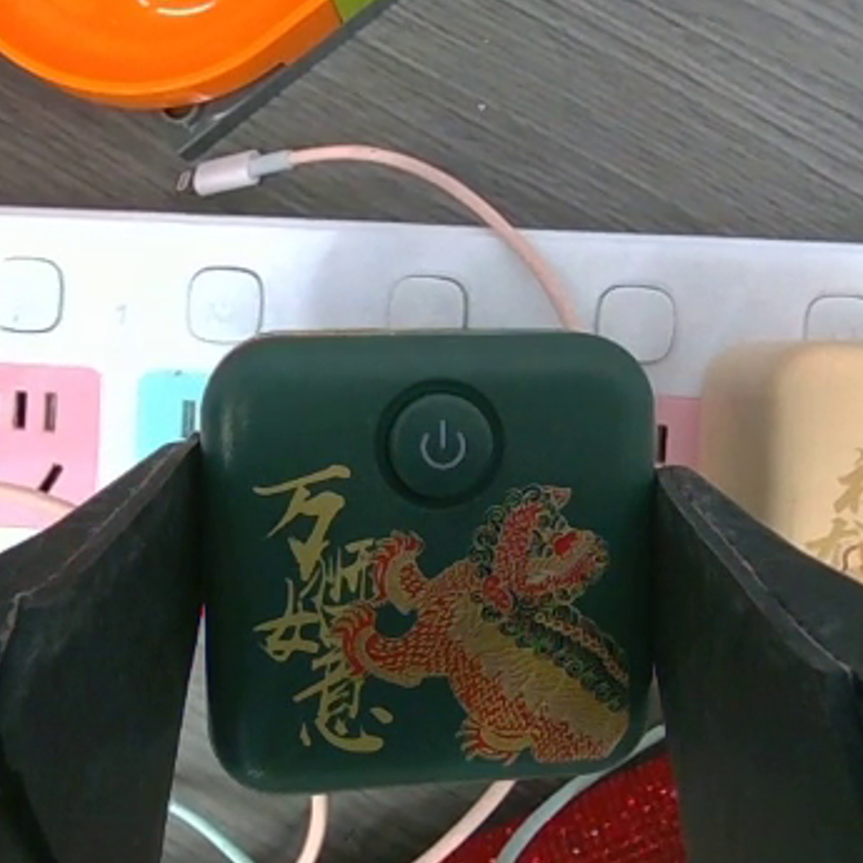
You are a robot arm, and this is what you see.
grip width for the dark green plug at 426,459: 2.1in
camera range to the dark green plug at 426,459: 5.1in
